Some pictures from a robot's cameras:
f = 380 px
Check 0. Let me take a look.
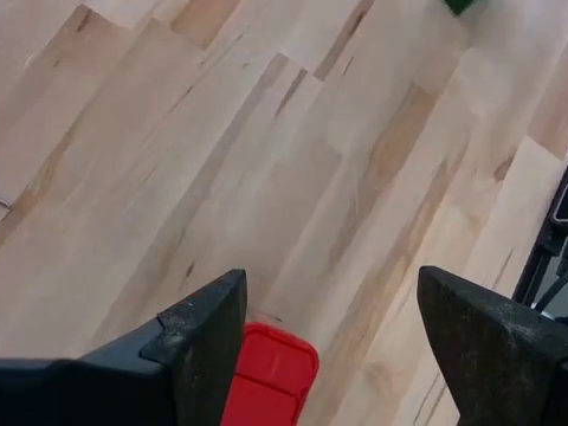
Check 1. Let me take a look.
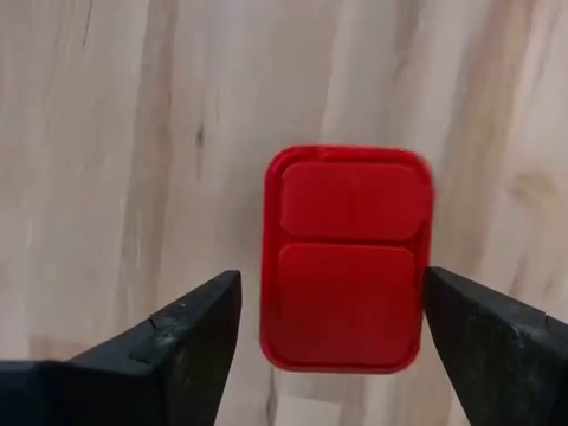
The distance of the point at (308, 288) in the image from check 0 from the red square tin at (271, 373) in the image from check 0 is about 4 inches.
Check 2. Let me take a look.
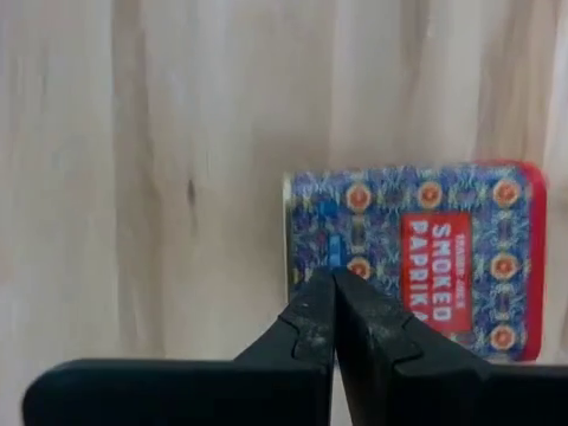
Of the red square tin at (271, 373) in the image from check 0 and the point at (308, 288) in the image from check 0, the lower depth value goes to the red square tin at (271, 373) in the image from check 0.
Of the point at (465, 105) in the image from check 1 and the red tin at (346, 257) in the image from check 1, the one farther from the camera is the point at (465, 105) in the image from check 1.
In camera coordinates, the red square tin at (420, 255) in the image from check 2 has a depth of 4 inches.
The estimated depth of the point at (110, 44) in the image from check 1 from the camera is 7 inches.
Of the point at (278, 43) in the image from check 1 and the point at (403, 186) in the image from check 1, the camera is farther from the point at (278, 43) in the image from check 1.
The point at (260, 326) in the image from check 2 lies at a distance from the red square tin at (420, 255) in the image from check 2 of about 3 inches.
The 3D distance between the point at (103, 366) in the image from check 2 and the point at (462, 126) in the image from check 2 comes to 6 inches.
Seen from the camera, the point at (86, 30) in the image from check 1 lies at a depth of 7 inches.
